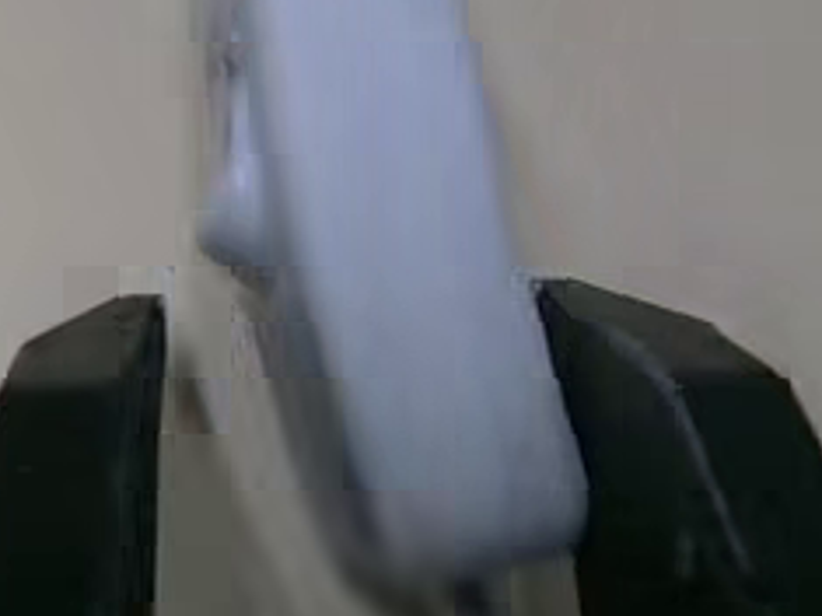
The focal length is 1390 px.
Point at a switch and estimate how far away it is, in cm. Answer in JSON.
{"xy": [365, 250], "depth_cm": 8.1}
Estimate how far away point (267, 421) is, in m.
0.105
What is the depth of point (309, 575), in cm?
10.0
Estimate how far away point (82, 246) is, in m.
0.112
